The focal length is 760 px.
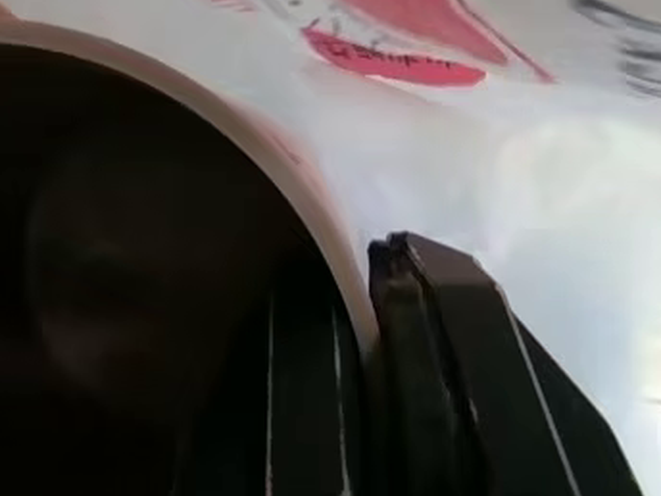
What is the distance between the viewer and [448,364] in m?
0.07

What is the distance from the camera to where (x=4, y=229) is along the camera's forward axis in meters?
0.13

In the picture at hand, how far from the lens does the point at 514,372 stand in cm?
6.9

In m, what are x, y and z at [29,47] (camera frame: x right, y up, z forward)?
(-0.032, 0.022, 0.078)

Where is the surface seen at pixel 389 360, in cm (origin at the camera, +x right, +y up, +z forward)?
(0.5, -1.0, 7.2)

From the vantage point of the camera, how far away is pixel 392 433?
0.235 feet

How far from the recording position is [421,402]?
6.8cm

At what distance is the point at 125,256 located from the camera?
0.14 m

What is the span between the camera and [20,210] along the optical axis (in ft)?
0.44

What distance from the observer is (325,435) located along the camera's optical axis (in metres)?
0.06

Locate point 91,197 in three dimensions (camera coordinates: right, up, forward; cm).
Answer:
(-4.5, 1.0, 13.9)

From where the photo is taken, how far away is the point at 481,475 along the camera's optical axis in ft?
0.20
